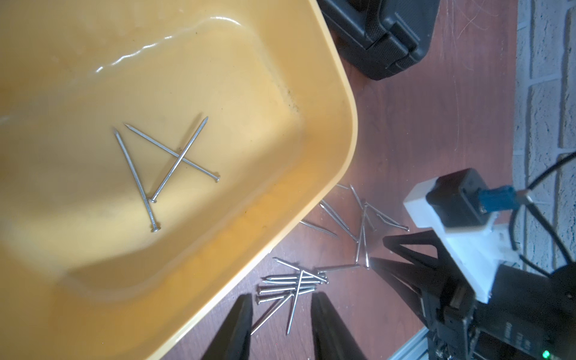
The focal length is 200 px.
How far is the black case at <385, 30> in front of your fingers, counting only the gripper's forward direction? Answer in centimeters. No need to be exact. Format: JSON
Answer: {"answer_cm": 15}
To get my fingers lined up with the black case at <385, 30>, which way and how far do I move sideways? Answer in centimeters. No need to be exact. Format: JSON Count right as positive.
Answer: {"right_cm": 9}
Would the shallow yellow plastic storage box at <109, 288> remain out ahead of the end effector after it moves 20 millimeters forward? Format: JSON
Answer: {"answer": true}
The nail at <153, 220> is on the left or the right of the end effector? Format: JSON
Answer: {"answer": "left"}
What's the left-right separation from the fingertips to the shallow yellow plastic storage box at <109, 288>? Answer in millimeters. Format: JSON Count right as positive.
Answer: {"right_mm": -129}
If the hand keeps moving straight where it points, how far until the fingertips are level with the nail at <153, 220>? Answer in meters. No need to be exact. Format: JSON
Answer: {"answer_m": 0.07}
